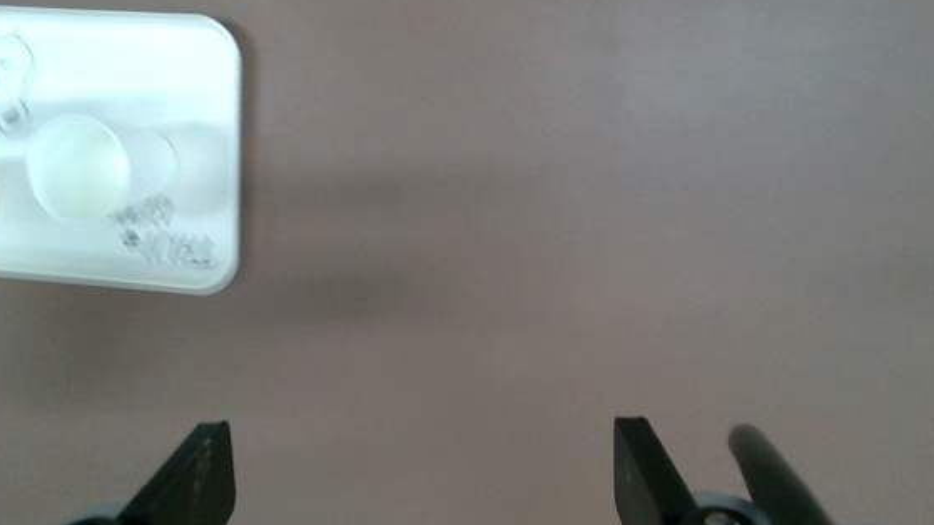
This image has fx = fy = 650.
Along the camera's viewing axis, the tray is 0.531 m out.
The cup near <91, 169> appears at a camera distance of 0.457 m.
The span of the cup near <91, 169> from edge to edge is 0.068 m.
